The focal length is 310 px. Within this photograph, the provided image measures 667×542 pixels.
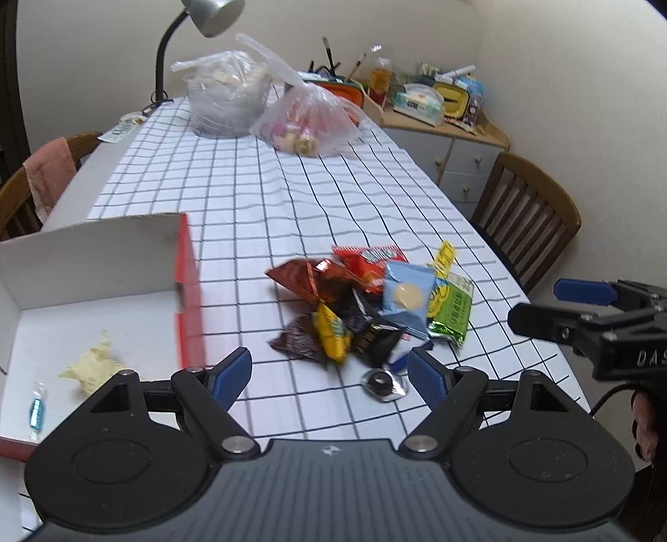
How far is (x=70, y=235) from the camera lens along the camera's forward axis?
238 mm

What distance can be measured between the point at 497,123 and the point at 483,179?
0.875ft

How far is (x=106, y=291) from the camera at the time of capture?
0.299 meters

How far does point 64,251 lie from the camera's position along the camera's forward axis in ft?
0.804

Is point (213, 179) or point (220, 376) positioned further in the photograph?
point (213, 179)

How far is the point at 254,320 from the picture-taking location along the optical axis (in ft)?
1.091

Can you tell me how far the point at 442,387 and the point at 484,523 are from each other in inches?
2.46

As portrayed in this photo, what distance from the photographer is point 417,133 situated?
2.886ft

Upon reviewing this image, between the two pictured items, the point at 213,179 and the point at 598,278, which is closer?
the point at 213,179

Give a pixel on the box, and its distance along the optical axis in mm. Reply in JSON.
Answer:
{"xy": [96, 267], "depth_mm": 275}

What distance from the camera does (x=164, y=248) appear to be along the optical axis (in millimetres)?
292

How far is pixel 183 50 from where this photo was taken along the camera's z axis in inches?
28.82

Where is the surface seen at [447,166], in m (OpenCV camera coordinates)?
(0.419, -0.395, 1.005)

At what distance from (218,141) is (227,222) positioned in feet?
1.044

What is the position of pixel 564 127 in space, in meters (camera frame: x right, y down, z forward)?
(0.798, -0.511, 0.742)

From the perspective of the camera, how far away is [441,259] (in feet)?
1.272

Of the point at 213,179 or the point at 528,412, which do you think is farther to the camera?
the point at 213,179

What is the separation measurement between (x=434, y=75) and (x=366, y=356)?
118.4 cm
